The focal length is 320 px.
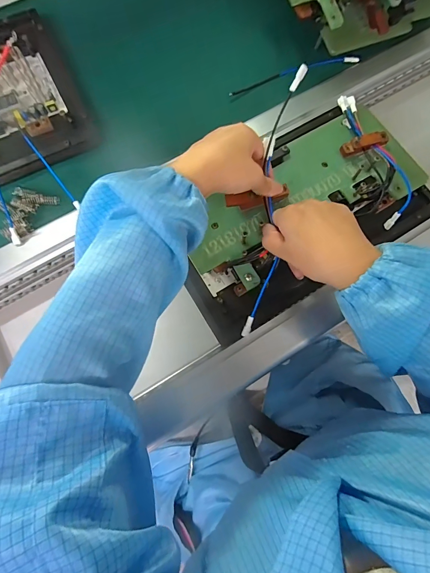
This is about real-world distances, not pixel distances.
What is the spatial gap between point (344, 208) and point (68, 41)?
0.435 metres

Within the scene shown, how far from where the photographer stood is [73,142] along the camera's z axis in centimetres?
42.1

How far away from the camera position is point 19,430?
0.196 meters

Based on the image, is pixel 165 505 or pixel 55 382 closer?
pixel 55 382

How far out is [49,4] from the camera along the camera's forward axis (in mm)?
434

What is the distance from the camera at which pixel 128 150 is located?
442 mm

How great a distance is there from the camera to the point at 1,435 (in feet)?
0.631

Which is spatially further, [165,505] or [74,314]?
[165,505]

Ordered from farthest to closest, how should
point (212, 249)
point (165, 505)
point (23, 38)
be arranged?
1. point (165, 505)
2. point (23, 38)
3. point (212, 249)

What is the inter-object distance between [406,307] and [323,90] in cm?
38.3

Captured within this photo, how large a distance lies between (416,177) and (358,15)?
0.832ft

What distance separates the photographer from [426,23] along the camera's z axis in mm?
456

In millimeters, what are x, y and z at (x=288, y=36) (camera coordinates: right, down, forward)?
(109, -372, 458)

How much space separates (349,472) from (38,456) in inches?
8.64

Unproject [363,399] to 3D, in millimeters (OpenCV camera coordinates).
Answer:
(209, 158, 443)

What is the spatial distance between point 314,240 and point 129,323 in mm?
175

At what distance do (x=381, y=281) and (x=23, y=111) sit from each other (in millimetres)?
460

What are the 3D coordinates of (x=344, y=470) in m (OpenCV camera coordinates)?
(0.102, 0.144, 0.250)

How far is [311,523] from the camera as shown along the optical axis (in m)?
0.179

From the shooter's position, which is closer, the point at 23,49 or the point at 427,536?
the point at 427,536

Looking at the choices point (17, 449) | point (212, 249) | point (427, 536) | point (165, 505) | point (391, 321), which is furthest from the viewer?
point (165, 505)

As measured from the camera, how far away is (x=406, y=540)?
0.528 ft

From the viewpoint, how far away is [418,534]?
0.530 ft
